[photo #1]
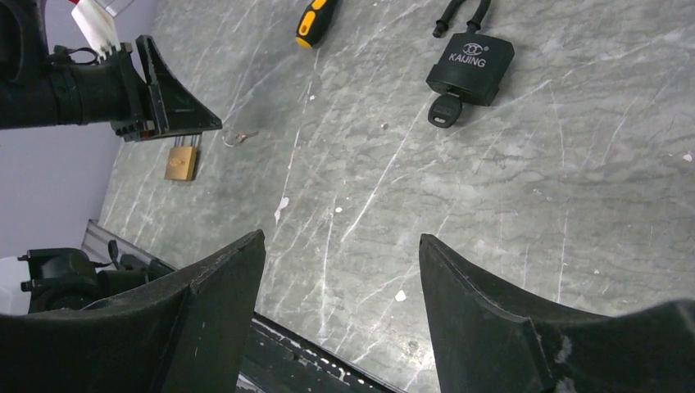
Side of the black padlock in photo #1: right.
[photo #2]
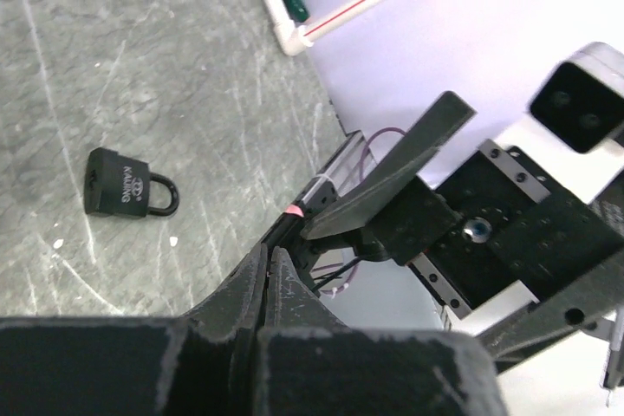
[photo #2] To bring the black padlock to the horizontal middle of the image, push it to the right.
